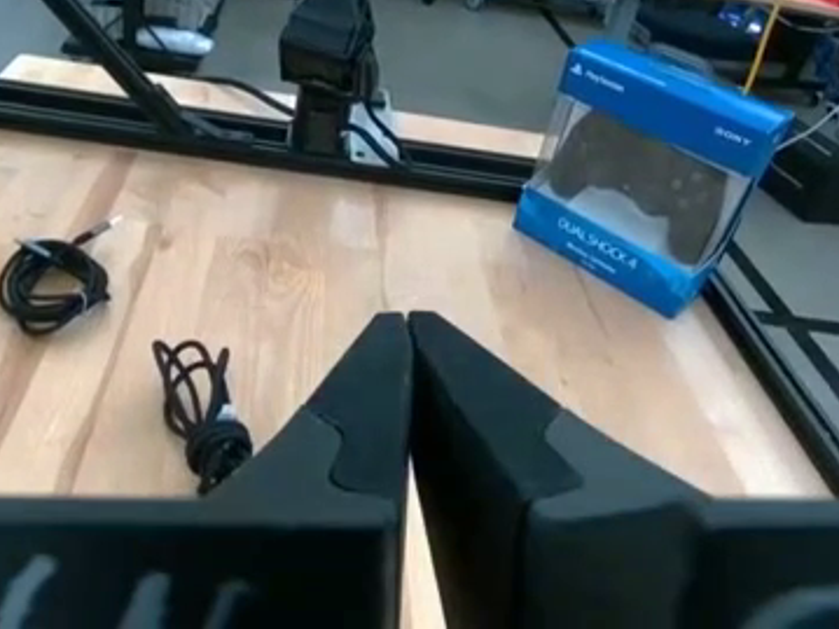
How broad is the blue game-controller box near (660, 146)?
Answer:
It's about 6.7in across.
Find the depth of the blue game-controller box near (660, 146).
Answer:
24.1in from the camera.
